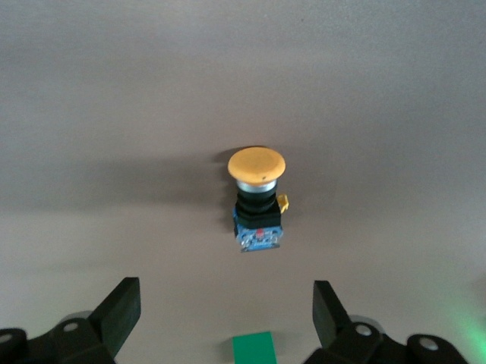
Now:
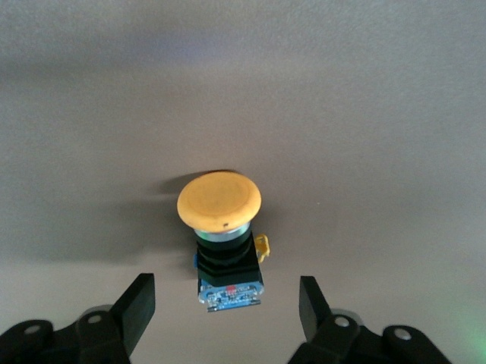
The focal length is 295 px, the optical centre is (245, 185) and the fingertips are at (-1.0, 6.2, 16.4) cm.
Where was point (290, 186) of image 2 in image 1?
[303, 159]
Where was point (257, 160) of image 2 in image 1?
[281, 140]
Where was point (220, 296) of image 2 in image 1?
[251, 238]
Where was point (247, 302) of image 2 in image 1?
[269, 245]
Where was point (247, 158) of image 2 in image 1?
[275, 138]
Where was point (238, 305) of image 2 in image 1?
[263, 247]
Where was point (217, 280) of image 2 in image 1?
[251, 223]
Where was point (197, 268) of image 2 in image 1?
[237, 216]
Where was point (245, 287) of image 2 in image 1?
[270, 231]
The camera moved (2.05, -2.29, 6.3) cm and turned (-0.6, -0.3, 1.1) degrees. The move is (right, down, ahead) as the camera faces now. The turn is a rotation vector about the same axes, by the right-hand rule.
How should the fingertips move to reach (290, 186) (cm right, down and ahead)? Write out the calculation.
Same point in image 1: (303, 159)
Lens distortion: small
Corrected for the turn = (303, 159) rotated by (0.6, 0.3, -1.1) degrees = (304, 155)
Parallax in y = 155 - 186 = -31 px
Pixels from centre = 155 - 185 = -30 px
Depth = (focal length * move down - pixels from centre * move ahead) / parallax = (295 * (-2.29) - (-30) * 6.3) / (-31) = (-675.55 - (-189)) / (-31) = -486.55 / (-31) = 15.7 cm
Right of the camera = (x - centre x) * depth / focal length = (290 - 245) * 15.7 / 295 = 2.4 cm
Down from the camera = (y - centre y) * depth / focal length = (186 - 185) * 15.7 / 295 = 0.1 cm
Offset = (right, down, depth) - fingertips = (2.4, 0.1, 15.7) - (-1.0, 6.2, 16.4) = (3.4, -6.1, -0.7) cm
Between the fingers? no
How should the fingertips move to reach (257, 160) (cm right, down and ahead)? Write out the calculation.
Same point in image 1: (281, 140)
Lens distortion: small
Corrected for the turn = (281, 140) rotated by (0.6, 0.3, -1.1) degrees = (282, 136)
Parallax in x = 282 - 257 = 25 px
Pixels from centre = 282 - 245 = 37 px
Depth = (focal length * move right - pixels from centre * move ahead) / parallax = (295 * 2.05 - 37 * 6.3) / 25 = (604.75 - 233.1) / 25 = 371.65 / 25 = 14.9 cm
Right of the camera = (x - centre x) * depth / focal length = (257 - 245) * 14.9 / 295 = 0.6 cm
Down from the camera = (y - centre y) * depth / focal length = (160 - 185) * 14.9 / 295 = -1.3 cm
Offset = (right, down, depth) - fingertips = (0.6, -1.3, 14.9) - (-1.0, 6.2, 16.4) = (1.6, -7.5, -1.5) cm
Between the fingers? no
